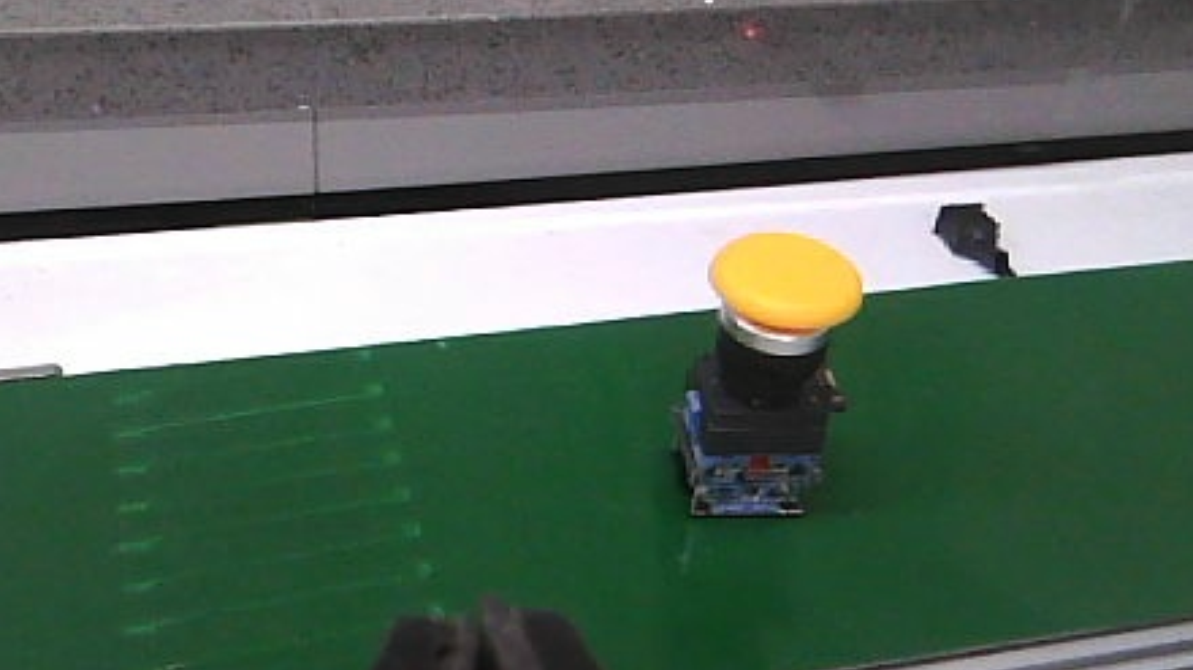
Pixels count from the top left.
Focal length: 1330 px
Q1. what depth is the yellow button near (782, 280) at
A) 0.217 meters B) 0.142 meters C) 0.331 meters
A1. C

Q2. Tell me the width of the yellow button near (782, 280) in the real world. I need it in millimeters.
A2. 36 millimeters

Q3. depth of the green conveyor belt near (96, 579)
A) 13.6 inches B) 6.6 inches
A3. A

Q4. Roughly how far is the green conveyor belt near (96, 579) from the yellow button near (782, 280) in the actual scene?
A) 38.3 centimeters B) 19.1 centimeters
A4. B

